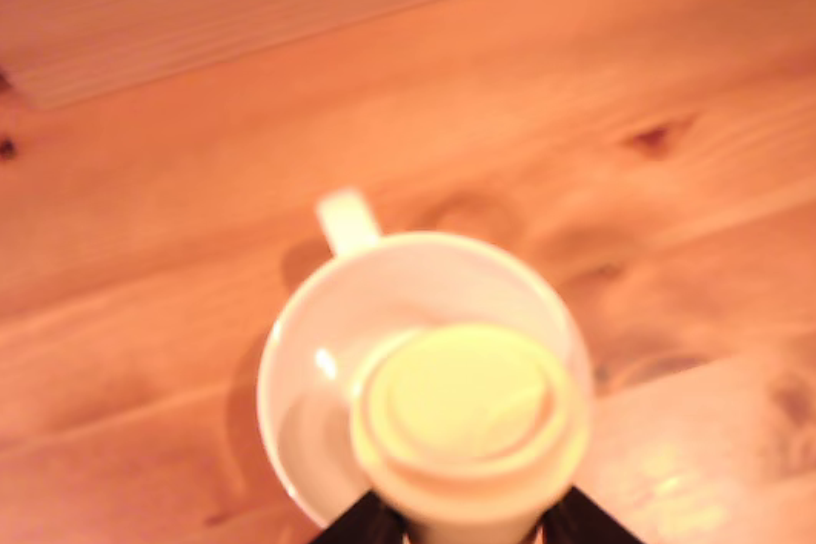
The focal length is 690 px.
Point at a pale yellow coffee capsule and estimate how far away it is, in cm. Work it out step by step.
Location: (472, 424)
Endpoints: (389, 502), (571, 378)
Apparent size = sqrt((571 - 389)**2 + (502 - 378)**2) = 220 px
Actual size ~ 3.0 cm
Distance from the camera = focal length * actual size / apparent size = 690 * 3.0 / 220 = 9.4 cm
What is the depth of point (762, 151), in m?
0.28
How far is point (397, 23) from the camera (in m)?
0.29
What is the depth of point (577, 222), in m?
0.27
